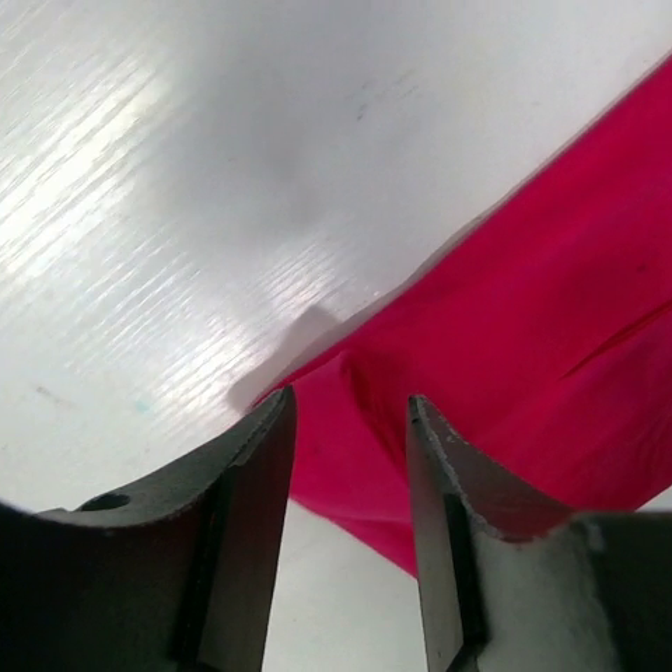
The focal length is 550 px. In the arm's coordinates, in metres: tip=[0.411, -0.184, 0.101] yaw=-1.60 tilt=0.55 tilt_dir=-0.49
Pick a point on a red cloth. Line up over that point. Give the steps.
Red cloth: pixel (623, 318)
Where the gripper would land: (304, 305)
Error right in the image ≈ 0.156 m
Error up in the image ≈ -0.017 m
Image right, in the arm's axes = (cos(yaw), sin(yaw)) = (cos(-1.60), sin(-1.60)) = (-0.029, -1.000)
Image up, in the arm's axes = (-sin(yaw), cos(yaw)) = (1.000, -0.029)
Move = error right × image right + error up × image up = 0.156 × (-0.029, -1.000) + (-0.017) × (1.000, -0.029) = (-0.022, -0.156) m
Target = tip + move = (0.411, -0.184) + (-0.022, -0.156) = (0.389, -0.340) m
Length of the move = √((-0.022)² + (-0.156)²) = 0.158 m
Already lined up (within 0.02 m)? 0.158 ≥ 0.02, so no
